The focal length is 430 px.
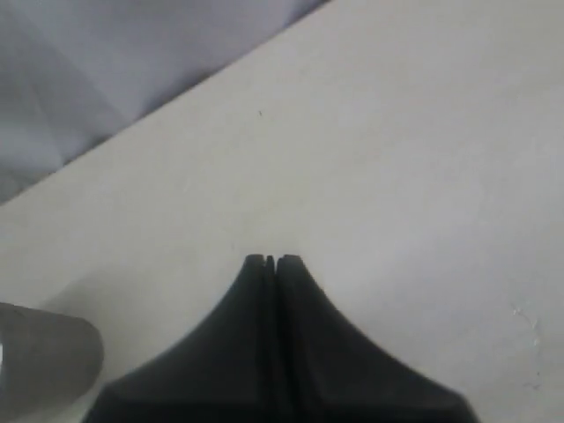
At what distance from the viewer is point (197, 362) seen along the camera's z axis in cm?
6.5

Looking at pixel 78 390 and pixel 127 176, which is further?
pixel 127 176

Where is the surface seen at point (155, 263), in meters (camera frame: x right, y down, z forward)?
(-0.109, 0.063, 0.378)

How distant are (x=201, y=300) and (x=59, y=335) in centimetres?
10.5

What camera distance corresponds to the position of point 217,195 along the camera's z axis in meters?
0.387

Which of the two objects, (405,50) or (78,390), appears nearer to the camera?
(78,390)

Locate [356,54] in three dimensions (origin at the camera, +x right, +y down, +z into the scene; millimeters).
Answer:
(70, -127, 401)

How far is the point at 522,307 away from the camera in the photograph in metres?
0.312

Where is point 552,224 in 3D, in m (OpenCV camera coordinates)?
(0.201, 0.024, 0.324)

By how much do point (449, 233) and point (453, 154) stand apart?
65 mm

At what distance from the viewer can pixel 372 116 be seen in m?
0.379

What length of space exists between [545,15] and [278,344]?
39.5 centimetres

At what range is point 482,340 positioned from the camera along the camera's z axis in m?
0.310

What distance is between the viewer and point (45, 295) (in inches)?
15.32

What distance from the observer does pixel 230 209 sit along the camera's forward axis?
38.0 centimetres

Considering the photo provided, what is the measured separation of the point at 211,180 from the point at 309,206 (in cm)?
9.4

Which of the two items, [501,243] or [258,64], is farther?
[258,64]

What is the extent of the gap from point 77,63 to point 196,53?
4.06 inches

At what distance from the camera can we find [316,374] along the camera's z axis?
2.43 inches

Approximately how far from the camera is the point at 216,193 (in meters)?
0.388

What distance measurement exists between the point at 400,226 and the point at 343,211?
47 millimetres
